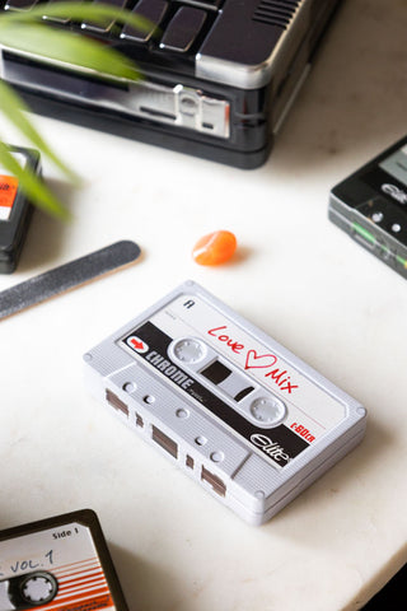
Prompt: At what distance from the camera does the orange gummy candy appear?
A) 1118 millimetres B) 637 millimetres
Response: B) 637 millimetres

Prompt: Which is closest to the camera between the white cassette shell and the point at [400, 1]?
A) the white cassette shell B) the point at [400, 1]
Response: A) the white cassette shell

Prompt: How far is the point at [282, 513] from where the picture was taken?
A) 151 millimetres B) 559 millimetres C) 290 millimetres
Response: B) 559 millimetres

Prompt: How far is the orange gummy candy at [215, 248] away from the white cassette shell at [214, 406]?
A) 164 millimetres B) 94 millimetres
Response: B) 94 millimetres

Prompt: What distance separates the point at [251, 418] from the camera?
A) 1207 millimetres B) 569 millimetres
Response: B) 569 millimetres

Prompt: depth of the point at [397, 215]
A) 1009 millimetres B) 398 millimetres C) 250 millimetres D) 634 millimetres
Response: D) 634 millimetres

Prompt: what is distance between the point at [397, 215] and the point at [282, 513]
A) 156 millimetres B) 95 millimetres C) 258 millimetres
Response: A) 156 millimetres

